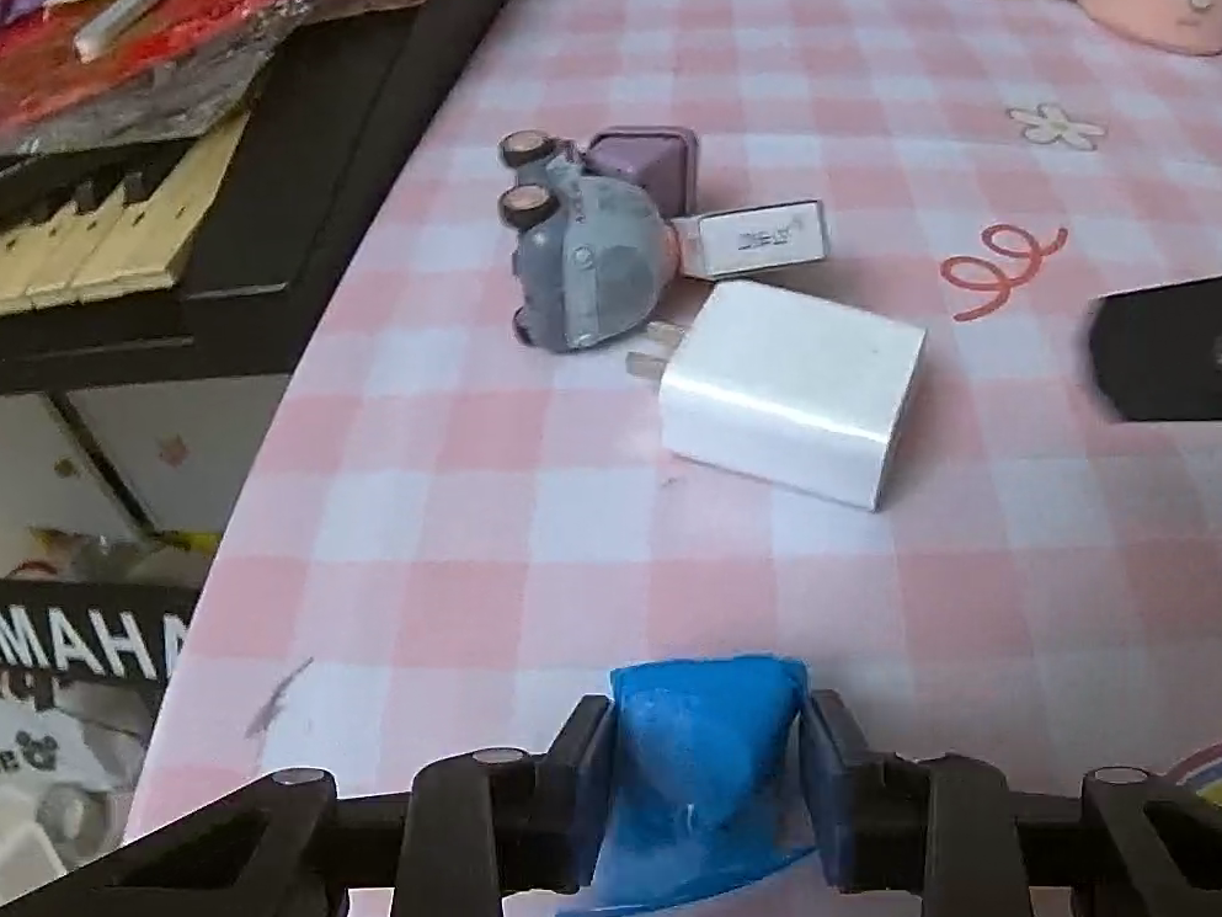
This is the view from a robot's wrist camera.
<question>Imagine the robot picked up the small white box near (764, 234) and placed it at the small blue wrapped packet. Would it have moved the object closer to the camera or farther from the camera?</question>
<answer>Closer.</answer>
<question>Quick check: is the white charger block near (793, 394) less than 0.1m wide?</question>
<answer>Yes.</answer>
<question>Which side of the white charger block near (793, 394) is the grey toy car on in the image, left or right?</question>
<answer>Left.</answer>
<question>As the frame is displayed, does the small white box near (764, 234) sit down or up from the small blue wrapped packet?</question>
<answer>Up.</answer>
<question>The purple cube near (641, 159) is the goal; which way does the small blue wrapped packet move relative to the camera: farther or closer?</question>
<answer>Farther.</answer>
